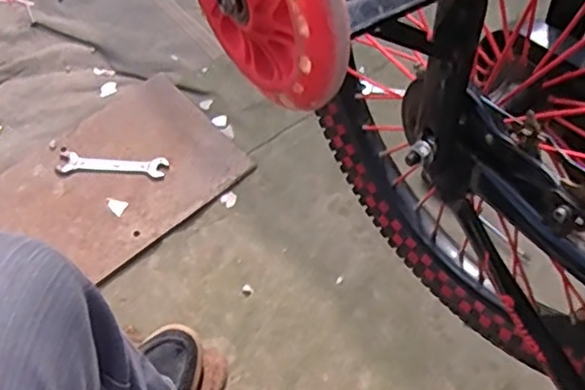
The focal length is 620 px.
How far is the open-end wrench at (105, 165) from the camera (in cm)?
99.3
